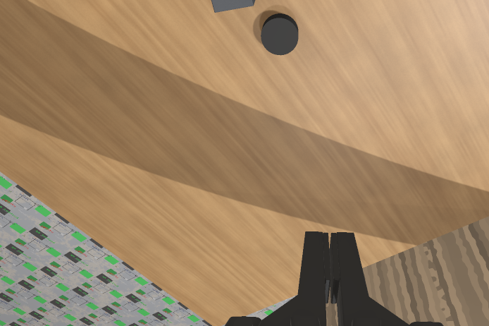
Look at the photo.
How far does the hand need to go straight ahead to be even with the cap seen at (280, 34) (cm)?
About 21.2 centimetres, forward only.

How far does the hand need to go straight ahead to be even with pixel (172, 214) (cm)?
About 21.3 centimetres, forward only.

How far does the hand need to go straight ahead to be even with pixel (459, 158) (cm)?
About 21.7 centimetres, forward only.

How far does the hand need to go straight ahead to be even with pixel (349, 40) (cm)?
About 22.3 centimetres, forward only.

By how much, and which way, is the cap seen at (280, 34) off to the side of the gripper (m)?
Maybe 0.025 metres to the left.

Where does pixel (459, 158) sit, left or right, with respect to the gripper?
Pretty sure it's right.

